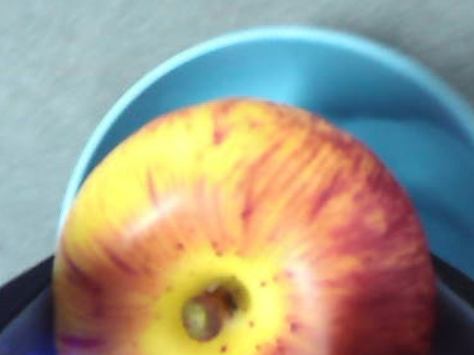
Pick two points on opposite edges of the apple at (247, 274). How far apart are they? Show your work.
Actual size ≈ 6.3 cm
Edges: (54, 274), (432, 274)
Size in pixels = 432 - 54 = 378 px
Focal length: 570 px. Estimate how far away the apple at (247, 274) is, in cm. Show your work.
Distance from the camera = focal length · actual size / size in pixels = 570 · 6.3 / 378 = 9.5 cm
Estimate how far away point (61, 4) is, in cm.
22.0
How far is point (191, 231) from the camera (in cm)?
8.8
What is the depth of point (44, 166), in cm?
21.6
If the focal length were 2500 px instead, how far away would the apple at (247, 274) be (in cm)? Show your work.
Distance from the camera = focal length · actual size / size in pixels = 2500 · 6.3 / 378 = 41.7 cm
